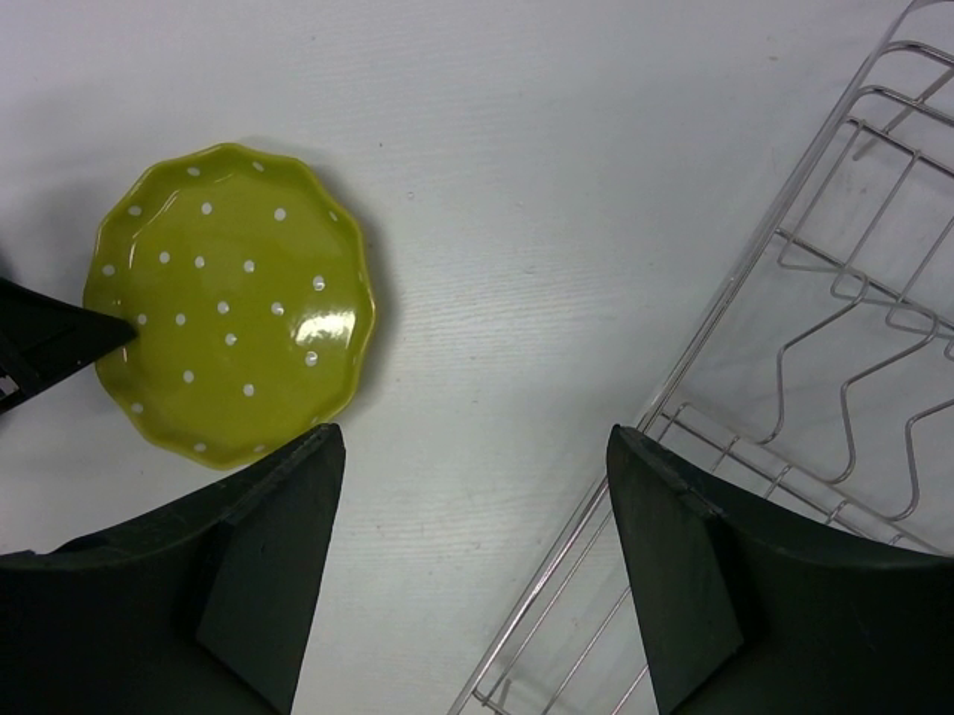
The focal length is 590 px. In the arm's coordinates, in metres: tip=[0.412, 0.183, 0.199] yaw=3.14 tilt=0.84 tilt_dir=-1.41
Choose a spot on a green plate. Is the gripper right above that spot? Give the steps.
Green plate: at (230, 256)
Going straight down, the gripper lands at: (537, 380)
Gap right in the image ≈ -0.190 m
Gap up in the image ≈ 0.078 m
Image right, in the arm's axes = (cos(yaw), sin(yaw)) = (cos(3.14), sin(3.14)) = (-1.000, 0.002)
Image up, in the arm's axes = (-sin(yaw), cos(yaw)) = (-0.002, -1.000)
Move = gap right · image right + gap up · image up = -0.190 · (-1.000, 0.002) + 0.078 · (-0.002, -1.000) = (0.190, -0.078) m
New position = tip + move = (0.412, 0.183) + (0.190, -0.078) = (0.602, 0.105) m
Distance to move = √(0.190² + (-0.078)²) = 0.205 m
Lined up (within 0.02 m)? 0.205 ≥ 0.02, so no
